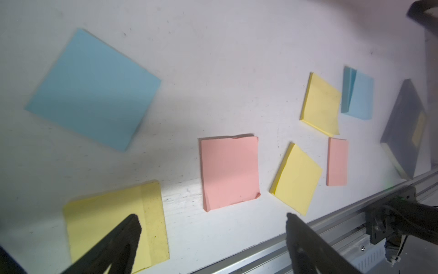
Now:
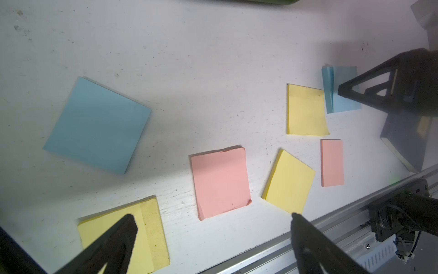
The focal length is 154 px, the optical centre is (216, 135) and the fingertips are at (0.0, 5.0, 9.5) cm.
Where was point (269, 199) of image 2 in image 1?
[277, 194]
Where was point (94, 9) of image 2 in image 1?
out of view
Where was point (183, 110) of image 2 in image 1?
[195, 88]
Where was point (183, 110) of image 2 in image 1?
[195, 87]
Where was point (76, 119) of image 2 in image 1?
[70, 78]
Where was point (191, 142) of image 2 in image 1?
[202, 124]
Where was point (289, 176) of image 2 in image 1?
[298, 171]
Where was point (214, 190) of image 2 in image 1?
[223, 179]
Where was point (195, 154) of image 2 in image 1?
[205, 138]
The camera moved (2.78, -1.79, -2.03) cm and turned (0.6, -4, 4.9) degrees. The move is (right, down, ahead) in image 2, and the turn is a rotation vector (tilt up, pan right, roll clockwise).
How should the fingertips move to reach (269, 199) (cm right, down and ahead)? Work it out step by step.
Same point in image 1: (277, 194)
Lens distortion: small
Corrected for the turn = (277, 194) rotated by (-0.6, 4, -4.9) degrees = (295, 192)
Shift in x = 295 - 269 = 26 px
Pixels from centre = 295 - 216 = 79 px
Depth = (focal length * move right - pixels from centre * move ahead) / shift = (154 * 2.78 - 79 * (-2.03)) / 26 = (428.12 - (-160.37)) / 26 = 588.49 / 26 = 22.6 cm
Right of the camera ≈ 7.8 cm
Down from the camera ≈ 8.9 cm
From the fingertips = (right, down, depth) - fingertips = (7.8, 8.9, 22.6) - (0.0, 5.0, 9.5) = (7.8, 3.9, 13.1) cm
Between the fingers? no
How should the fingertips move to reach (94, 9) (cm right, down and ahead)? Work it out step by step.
Same point in image 1: out of view, so can't triangulate
Depth by eye ≈ 17.2 cm
Right of the camera ≈ -13.8 cm
Down from the camera ≈ -13.2 cm
From the fingertips = (right, down, depth) - fingertips = (-13.8, -13.2, 17.2) - (0.0, 5.0, 9.5) = (-13.8, -18.2, 7.7) cm
Between the fingers? no
